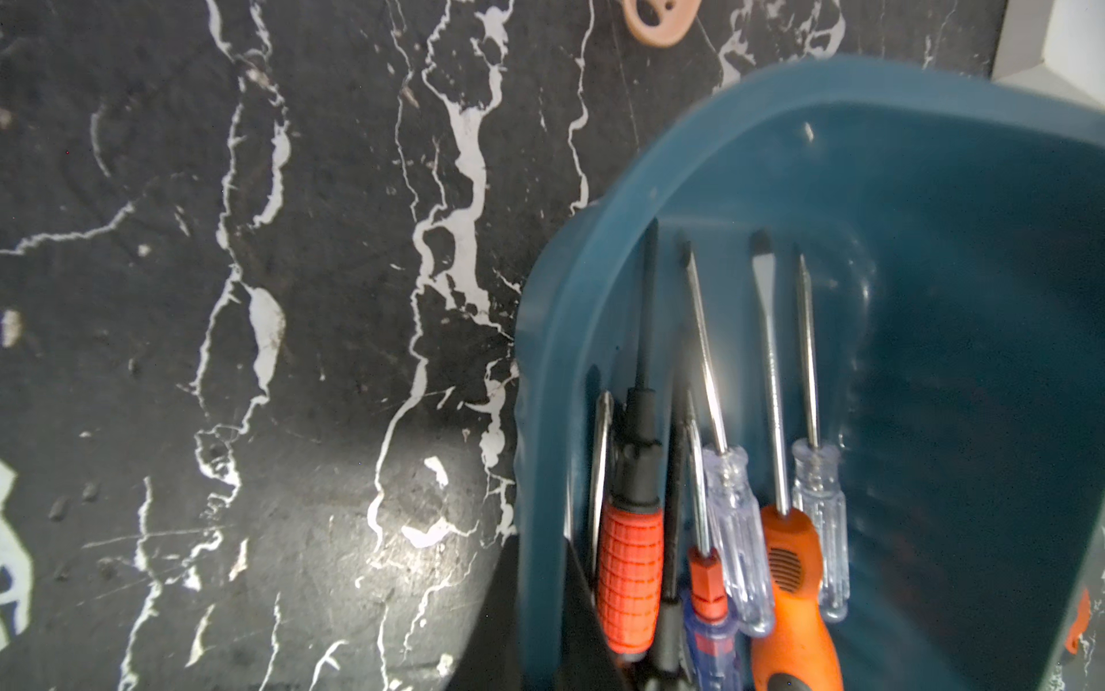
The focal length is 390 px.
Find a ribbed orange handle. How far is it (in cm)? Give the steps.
Position in the image: (631, 538)
Edges: (598, 577), (660, 580)
Size in pixels = sqrt((660 - 598)**2 + (580 - 577)**2) = 62 px
Real size ~ 2.0 cm
Depth = focal length * real size / size in pixels = 390 * 2.0 / 62 = 12.6 cm
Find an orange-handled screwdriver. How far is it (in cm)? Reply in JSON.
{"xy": [796, 663], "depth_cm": 14.1}
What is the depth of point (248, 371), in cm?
11.0
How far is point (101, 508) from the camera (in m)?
0.10
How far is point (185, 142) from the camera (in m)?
0.10
